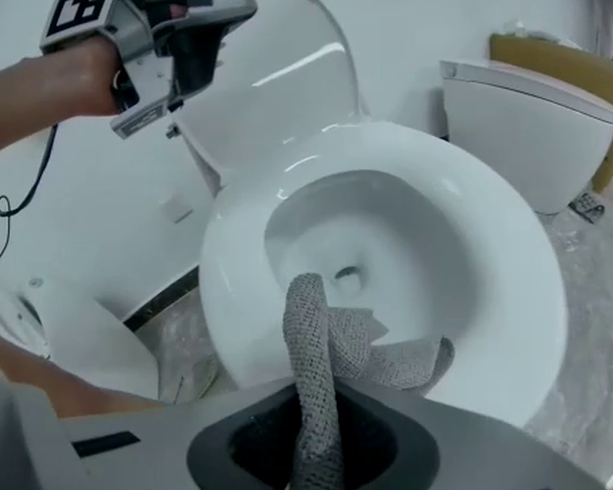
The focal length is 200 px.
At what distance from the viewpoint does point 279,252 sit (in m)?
0.410

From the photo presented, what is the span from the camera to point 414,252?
0.317 meters

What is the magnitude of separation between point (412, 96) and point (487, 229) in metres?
0.995

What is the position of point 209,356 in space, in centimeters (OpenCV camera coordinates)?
(-37.9, 41.2, 66.8)

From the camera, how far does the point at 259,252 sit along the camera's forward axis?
260 millimetres

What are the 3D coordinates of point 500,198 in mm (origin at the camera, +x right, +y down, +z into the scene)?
(186, -53, 150)

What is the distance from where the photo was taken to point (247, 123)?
37.7 cm

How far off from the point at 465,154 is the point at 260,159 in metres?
0.357

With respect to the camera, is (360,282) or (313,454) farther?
(360,282)

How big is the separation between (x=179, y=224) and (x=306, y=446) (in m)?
0.905

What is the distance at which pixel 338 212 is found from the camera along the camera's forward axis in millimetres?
438

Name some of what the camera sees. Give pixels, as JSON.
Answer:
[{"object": "grey mesh cloth", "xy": [324, 347]}, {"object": "white toilet seat", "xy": [519, 321]}]

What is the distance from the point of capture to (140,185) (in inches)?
25.28

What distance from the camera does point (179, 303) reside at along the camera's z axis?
0.932m

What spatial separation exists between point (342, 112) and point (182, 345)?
3.288 ft

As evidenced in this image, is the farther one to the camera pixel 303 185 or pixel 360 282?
pixel 360 282

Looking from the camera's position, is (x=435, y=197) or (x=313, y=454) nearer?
(x=313, y=454)

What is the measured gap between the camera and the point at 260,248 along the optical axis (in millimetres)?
267
